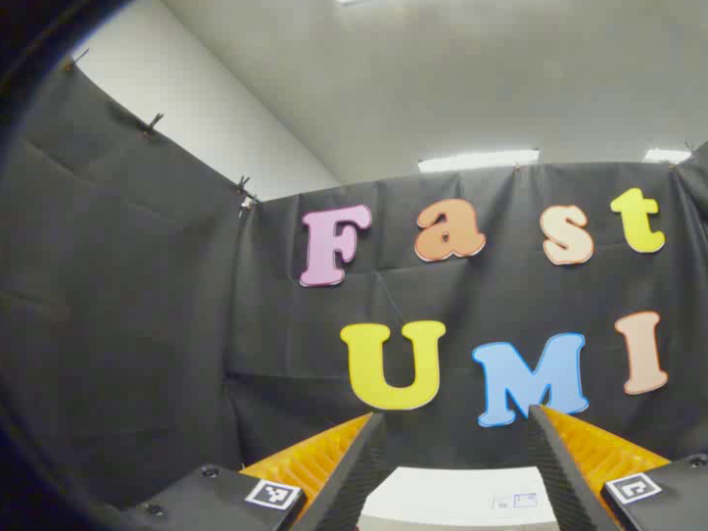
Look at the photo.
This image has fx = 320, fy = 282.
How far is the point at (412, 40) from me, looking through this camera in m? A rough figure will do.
1.52

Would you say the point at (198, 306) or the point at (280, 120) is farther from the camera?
point at (280, 120)

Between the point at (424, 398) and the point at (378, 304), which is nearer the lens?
point at (424, 398)

